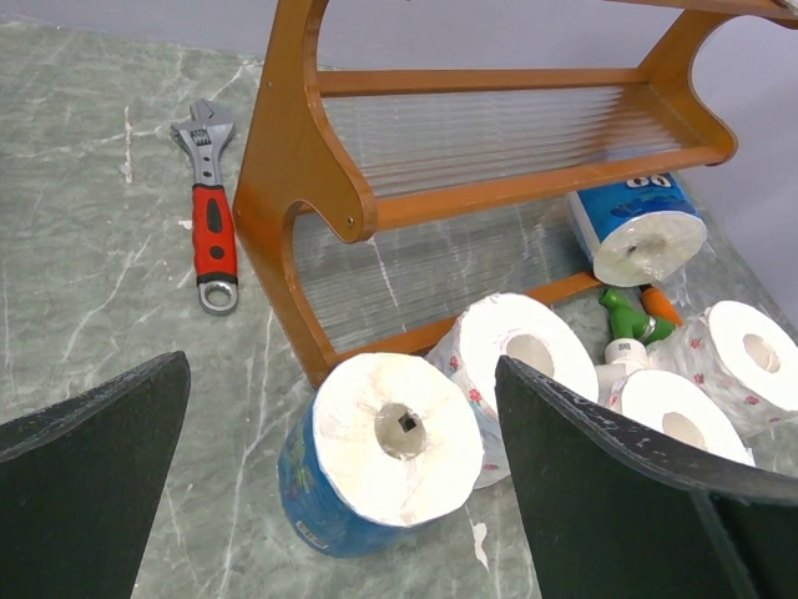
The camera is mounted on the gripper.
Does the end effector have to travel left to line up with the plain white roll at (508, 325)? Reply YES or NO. NO
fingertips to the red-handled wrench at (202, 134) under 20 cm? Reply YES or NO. NO
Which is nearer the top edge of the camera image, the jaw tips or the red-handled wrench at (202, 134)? the red-handled wrench at (202, 134)
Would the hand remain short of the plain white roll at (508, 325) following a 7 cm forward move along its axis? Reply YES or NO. YES
